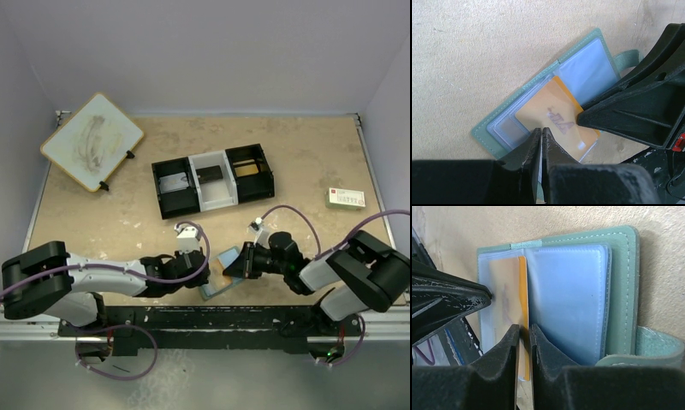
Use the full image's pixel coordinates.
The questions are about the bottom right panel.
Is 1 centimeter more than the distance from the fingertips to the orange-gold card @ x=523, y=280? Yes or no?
no
